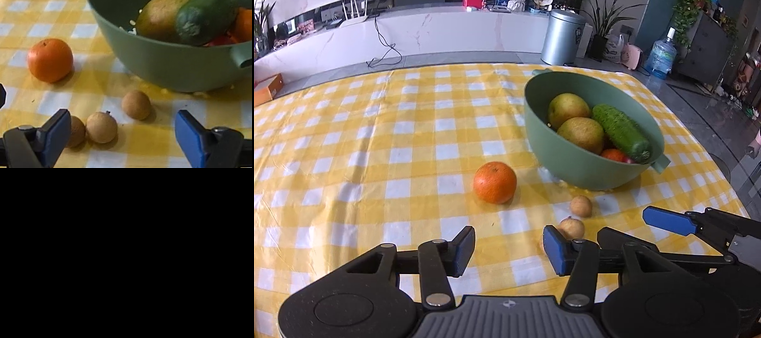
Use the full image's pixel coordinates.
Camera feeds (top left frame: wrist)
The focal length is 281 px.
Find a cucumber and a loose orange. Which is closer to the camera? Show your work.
Cucumber: at (206, 12), depth ≈ 17.3 cm
Loose orange: at (50, 59), depth ≈ 26.3 cm
Depths: 17.3 < 26.3
Closer to the camera: cucumber
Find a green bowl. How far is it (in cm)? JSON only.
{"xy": [165, 69], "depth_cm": 21.2}
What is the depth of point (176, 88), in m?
0.24
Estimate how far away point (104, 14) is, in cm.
28.5
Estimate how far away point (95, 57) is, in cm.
30.3
